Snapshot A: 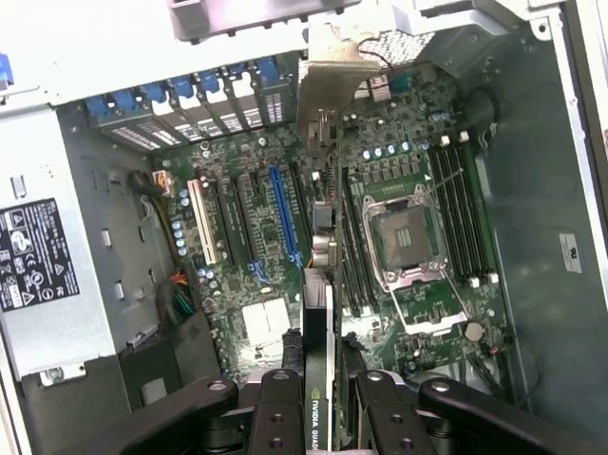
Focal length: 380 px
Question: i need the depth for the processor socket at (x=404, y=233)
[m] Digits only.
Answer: 0.392

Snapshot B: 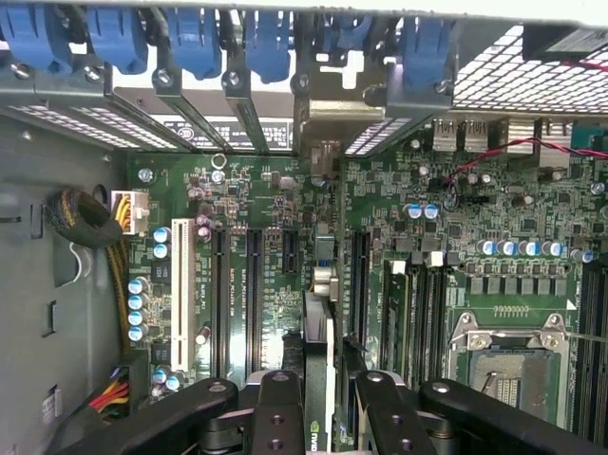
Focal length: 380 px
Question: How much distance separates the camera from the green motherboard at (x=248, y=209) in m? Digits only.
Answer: 0.221

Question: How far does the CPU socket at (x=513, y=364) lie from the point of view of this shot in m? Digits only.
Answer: 0.229

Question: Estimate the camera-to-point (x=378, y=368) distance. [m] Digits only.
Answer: 0.225

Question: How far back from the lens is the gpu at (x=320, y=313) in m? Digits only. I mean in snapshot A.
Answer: 0.138

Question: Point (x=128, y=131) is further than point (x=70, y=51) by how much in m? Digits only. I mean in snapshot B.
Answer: 0.058

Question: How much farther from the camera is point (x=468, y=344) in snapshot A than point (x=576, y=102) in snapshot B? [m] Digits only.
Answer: 0.230

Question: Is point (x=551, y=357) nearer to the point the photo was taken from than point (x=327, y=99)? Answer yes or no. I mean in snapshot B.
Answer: No

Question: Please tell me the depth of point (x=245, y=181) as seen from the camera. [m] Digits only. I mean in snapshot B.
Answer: 0.221

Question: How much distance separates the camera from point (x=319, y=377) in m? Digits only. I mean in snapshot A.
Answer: 0.133

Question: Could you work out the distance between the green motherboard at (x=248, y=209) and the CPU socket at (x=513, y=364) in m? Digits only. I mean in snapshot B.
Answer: 0.189

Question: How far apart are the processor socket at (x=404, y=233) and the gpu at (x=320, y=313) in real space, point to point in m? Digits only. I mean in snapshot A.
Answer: 0.275

